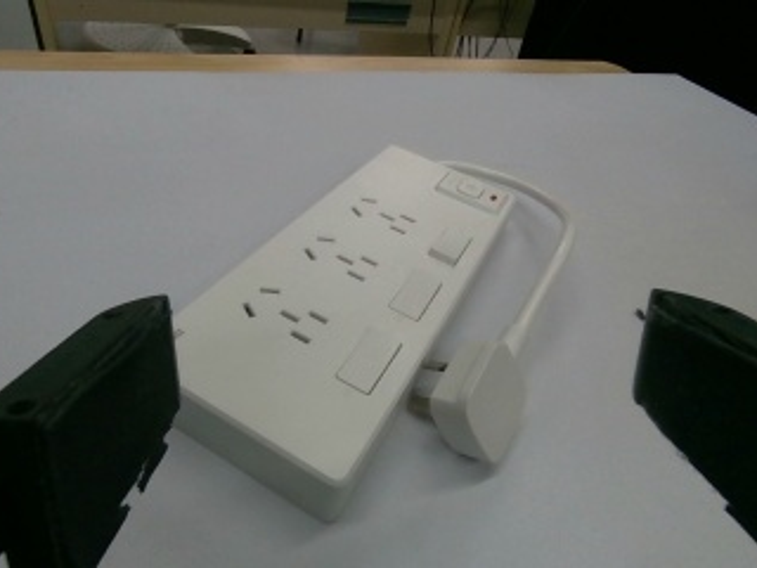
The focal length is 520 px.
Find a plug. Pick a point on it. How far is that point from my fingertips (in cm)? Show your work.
Where the fingertips would meet: pixel (396, 318), depth ≈ 11.4 cm
Plug: pixel (471, 405), depth ≈ 17.4 cm
Ahead = object depth - fingertip depth = 17.4 - 11.4 = 6.0 cm
Right of the fingertips ≈ 3.1 cm
Down from the fingertips ≈ 3.4 cm
Total distance = sqrt(ahead^2 + right^2 + down^2) = sqrt(6.0^2 + 3.1^2 + 3.4^2) = 7.6 cm
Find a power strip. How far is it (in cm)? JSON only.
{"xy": [308, 334], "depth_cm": 19.4}
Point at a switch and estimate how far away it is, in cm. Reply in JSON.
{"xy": [419, 287], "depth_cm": 22.5}
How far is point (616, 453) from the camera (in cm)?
20.7
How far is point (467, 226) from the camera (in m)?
0.269
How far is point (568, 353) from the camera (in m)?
0.246
